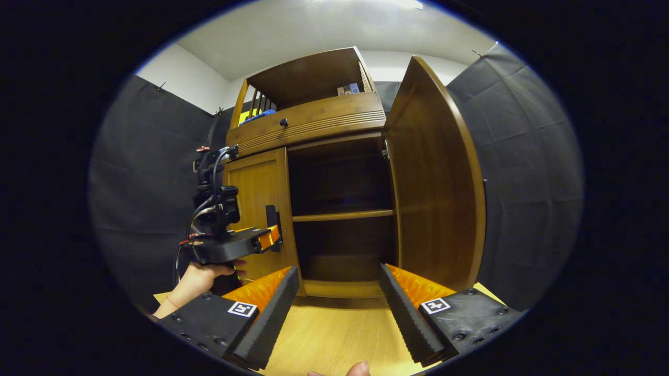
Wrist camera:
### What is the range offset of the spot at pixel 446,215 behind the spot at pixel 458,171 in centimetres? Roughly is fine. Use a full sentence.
Behind the spot at pixel 458,171, at a greater camera distance, sits the spot at pixel 446,215, by 3 centimeters.

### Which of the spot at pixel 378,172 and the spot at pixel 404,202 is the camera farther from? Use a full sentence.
Between the spot at pixel 378,172 and the spot at pixel 404,202, the object deeper in the scene is the spot at pixel 378,172.

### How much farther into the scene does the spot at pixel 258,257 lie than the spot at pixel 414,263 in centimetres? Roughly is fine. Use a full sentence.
The depth gap between the spot at pixel 414,263 and the farther spot at pixel 258,257 is 21 centimeters.

